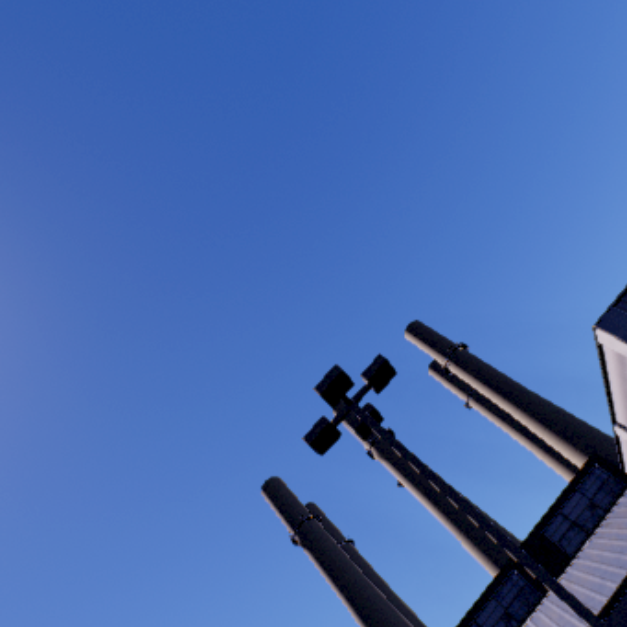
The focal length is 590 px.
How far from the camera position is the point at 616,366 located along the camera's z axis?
69.2 ft

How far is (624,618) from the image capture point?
70.2 feet

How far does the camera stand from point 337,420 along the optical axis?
41.8ft

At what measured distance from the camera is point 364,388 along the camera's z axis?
1285cm

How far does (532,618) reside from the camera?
73.4ft

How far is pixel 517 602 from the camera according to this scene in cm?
2596

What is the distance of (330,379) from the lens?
39.2 feet
